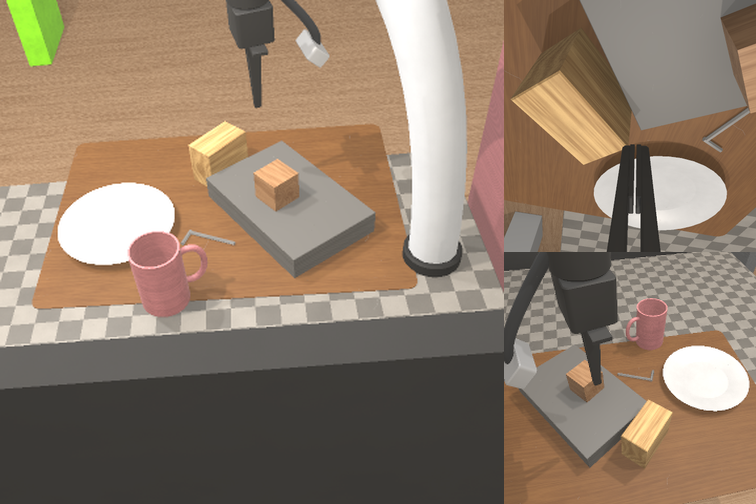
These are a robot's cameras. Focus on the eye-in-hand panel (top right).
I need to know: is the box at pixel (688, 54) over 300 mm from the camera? No
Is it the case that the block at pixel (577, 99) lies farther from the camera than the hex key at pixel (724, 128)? No
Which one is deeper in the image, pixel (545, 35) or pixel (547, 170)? Pixel (547, 170)
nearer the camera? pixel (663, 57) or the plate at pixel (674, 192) Pixel (663, 57)
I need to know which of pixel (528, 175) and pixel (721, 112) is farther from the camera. Pixel (528, 175)
